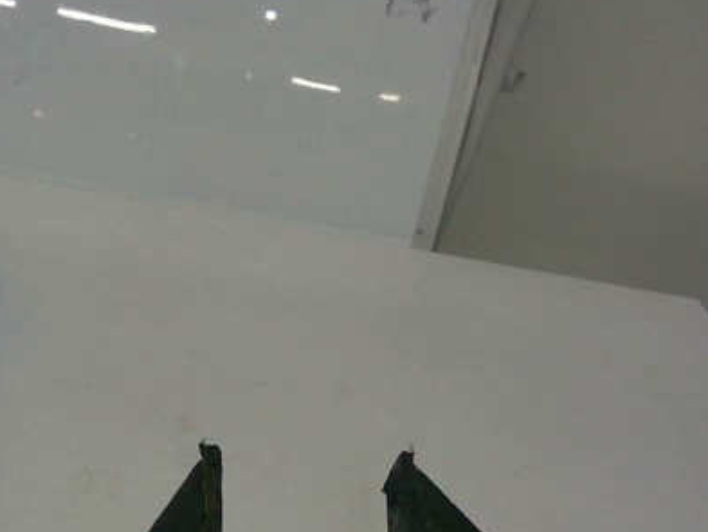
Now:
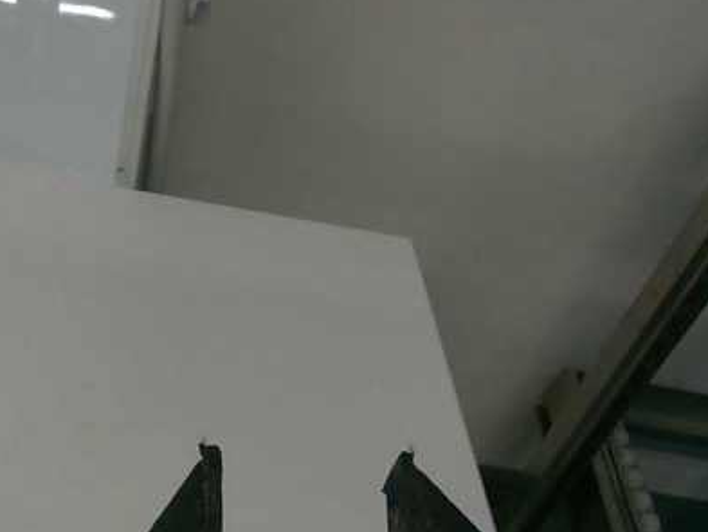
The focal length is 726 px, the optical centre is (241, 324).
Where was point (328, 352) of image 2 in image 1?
[698, 426]
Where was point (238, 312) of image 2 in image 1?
[601, 386]
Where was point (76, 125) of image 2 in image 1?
[380, 189]
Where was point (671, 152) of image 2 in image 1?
out of view
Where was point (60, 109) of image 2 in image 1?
[365, 174]
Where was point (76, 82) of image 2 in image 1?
[385, 148]
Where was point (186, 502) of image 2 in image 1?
on the gripper
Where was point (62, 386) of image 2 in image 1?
[503, 473]
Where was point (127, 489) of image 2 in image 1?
out of view
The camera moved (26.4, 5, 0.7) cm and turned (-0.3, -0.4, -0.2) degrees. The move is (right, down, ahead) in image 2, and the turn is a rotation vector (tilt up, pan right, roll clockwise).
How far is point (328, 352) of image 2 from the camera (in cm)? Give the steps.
Match in image 1: (698, 426)
Lens distortion: small
With the camera's turn undone = (698, 426) rotated by (0.3, 0.4, 0.2) degrees = (704, 424)
Shift in x = 704 - 328 = 376 px
Pixels from centre = 704 - 241 = 463 px
Depth = (focal length × move right - pixels from centre × move ahead) / shift = (726 × 26.4 - 463 × 0.7) / 376 = (19166.4 - 324.1) / 376 = 18842.3 / 376 = 50.1 cm
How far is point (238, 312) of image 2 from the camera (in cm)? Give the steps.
Match in image 1: (601, 386)
Lens distortion: small
With the camera's turn undone = (601, 386) rotated by (0.3, 0.4, 0.2) degrees = (607, 384)
Shift in x = 607 - 238 = 369 px
Pixels from centre = 607 - 241 = 366 px
Depth = (focal length × move right - pixels from centre × move ahead) / shift = (726 × 26.4 - 366 × 0.7) / 369 = (19166.4 - 256.2) / 369 = 18910.2 / 369 = 51.2 cm
